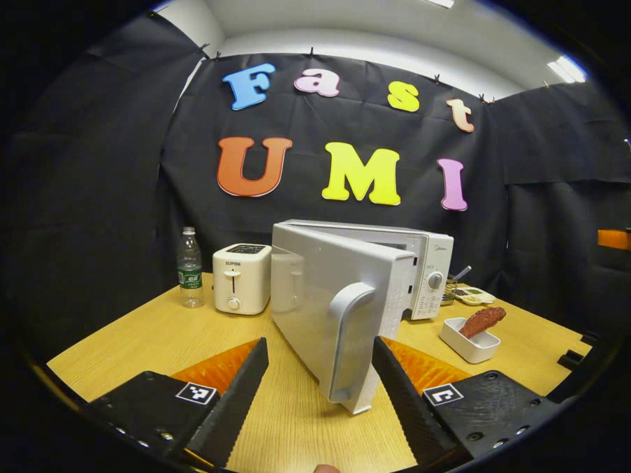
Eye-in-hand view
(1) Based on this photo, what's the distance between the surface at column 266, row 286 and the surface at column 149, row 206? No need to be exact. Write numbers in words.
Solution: Sixty-five centimetres.
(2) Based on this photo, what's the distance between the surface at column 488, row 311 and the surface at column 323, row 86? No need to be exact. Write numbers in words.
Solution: One hundred sixteen centimetres.
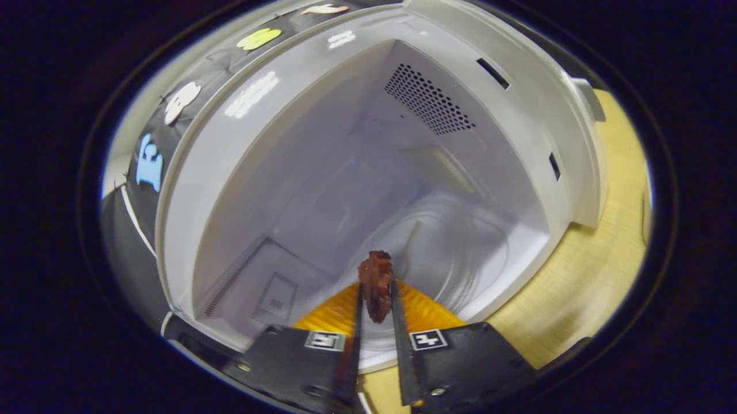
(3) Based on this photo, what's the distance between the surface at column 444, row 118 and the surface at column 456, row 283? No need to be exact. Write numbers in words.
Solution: Sixteen centimetres.
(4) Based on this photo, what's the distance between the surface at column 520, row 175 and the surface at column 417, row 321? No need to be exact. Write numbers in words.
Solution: Twelve centimetres.
